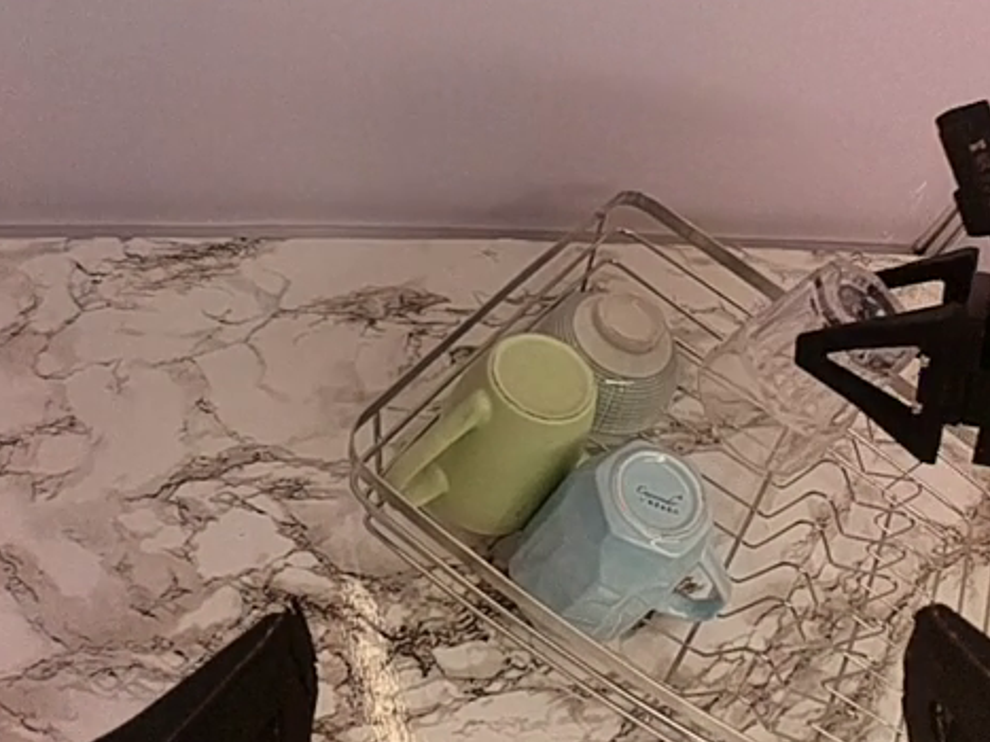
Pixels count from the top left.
[request] If the picture were mirrored top-to-bottom, would the pale green cup then sit nearer the bottom edge than the light blue mug?
[A] no
[B] yes
[reply] B
[request] Nudging the pale green cup sideways with fingers on its left side in the camera's view: toward the gripper or away from the gripper?
[A] away from the gripper
[B] toward the gripper
[reply] B
[request] To keep clear of the pale green cup, which way should the gripper head, left or right, from the camera's view?
[A] right
[B] left
[reply] A
